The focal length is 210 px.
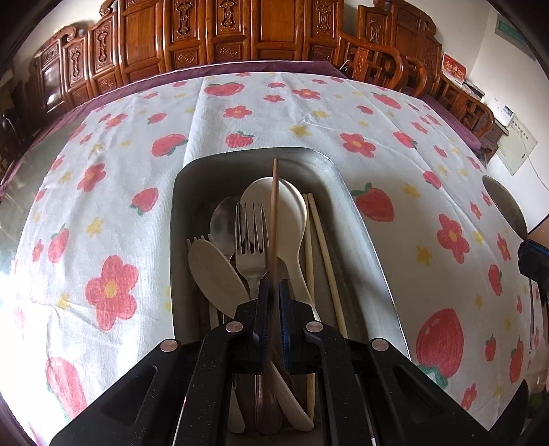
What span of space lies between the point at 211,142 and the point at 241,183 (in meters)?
0.112

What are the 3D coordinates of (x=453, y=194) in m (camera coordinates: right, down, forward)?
(0.282, -0.061, 0.238)

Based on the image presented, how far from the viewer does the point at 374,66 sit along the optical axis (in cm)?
56.9

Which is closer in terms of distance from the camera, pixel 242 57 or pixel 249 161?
pixel 249 161

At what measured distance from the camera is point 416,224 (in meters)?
0.200

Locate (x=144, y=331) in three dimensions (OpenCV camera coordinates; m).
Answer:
(-0.102, 0.077, 0.130)

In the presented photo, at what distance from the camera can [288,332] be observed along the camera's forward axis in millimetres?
77

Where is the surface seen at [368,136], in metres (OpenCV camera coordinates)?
(0.144, -0.149, 0.277)

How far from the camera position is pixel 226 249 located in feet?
0.507

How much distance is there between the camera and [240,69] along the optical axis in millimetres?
674

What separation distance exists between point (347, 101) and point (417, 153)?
17.3 cm

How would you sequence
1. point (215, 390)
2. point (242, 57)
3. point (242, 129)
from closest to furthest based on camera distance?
point (215, 390) → point (242, 129) → point (242, 57)

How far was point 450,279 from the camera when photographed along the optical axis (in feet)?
0.554

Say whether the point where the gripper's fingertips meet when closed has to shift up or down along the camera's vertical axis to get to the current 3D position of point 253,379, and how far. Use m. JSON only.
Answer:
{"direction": "down", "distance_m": 0.067}

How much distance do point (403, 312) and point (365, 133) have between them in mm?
262

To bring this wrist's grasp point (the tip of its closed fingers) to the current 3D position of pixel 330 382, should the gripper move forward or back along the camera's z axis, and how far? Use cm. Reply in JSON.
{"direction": "back", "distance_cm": 8.0}

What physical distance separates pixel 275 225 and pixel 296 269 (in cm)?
3.4

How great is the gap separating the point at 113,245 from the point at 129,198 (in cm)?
5.8

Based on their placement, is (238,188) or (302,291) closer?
(302,291)

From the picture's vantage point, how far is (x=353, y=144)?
0.260 m

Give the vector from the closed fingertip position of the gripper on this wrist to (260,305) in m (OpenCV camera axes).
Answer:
(-0.006, -0.001, -0.035)

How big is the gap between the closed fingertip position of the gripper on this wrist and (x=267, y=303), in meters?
0.032

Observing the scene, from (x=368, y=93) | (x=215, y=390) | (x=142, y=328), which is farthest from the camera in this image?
(x=368, y=93)

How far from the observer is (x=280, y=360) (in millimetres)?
121

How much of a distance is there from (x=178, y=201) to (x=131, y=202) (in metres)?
0.107

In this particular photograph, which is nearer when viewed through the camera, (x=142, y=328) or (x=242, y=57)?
(x=142, y=328)

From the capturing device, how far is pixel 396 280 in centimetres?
16.7
